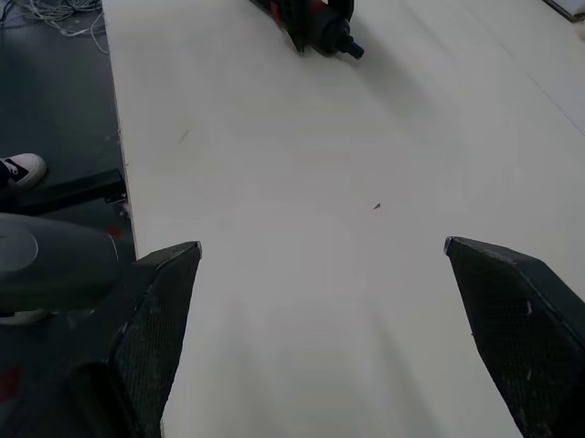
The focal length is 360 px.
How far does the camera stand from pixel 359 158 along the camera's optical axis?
27.9 cm

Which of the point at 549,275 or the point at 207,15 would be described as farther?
the point at 207,15

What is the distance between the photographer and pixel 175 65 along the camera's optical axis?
1.013 ft

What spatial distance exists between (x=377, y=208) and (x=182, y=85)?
190 millimetres

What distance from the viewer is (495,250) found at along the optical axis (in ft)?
0.284

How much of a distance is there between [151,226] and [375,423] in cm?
17.6

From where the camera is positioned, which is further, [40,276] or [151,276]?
[40,276]

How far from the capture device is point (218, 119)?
28.4cm

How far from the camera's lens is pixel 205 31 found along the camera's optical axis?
1.093 feet

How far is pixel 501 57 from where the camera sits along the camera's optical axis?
0.368 meters

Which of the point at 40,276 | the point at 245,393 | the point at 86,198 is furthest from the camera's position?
the point at 86,198

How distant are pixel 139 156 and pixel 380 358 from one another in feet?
0.695

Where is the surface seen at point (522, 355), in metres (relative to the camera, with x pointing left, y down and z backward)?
(-0.046, 0.028, -0.069)

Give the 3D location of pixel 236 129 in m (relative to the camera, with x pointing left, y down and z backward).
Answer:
(0.040, -0.069, -0.281)

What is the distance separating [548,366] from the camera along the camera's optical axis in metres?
0.063

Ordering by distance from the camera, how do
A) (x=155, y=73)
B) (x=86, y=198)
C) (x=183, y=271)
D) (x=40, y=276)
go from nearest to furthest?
(x=183, y=271), (x=155, y=73), (x=40, y=276), (x=86, y=198)

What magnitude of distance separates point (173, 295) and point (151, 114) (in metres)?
0.238

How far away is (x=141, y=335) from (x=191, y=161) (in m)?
0.214

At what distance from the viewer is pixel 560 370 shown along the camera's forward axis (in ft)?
0.198

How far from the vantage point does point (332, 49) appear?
0.335 meters

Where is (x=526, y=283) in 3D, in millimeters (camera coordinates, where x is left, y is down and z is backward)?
(-47, 13, -70)

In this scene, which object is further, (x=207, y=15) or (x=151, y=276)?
(x=207, y=15)

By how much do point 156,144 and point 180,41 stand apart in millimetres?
120
